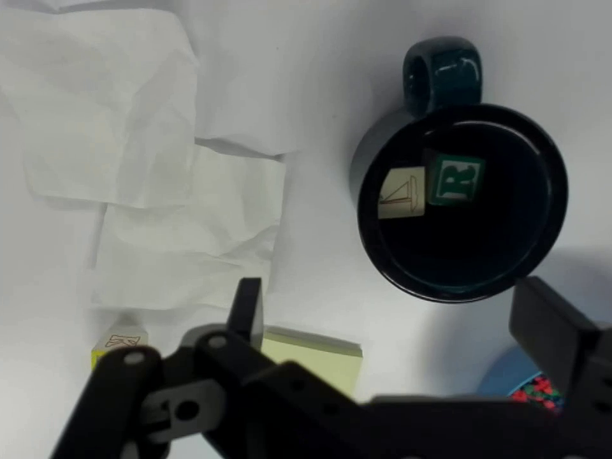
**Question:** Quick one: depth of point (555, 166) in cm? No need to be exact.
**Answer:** About 22 cm.

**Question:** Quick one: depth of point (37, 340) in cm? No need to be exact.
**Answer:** About 36 cm.

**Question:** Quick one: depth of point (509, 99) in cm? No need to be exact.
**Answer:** About 30 cm.

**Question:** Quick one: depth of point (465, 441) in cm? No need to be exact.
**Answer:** About 9 cm.

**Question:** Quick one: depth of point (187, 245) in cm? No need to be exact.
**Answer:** About 33 cm.

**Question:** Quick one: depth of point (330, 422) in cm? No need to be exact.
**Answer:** About 8 cm.

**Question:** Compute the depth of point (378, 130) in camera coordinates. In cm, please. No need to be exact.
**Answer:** Maybe 28 cm.

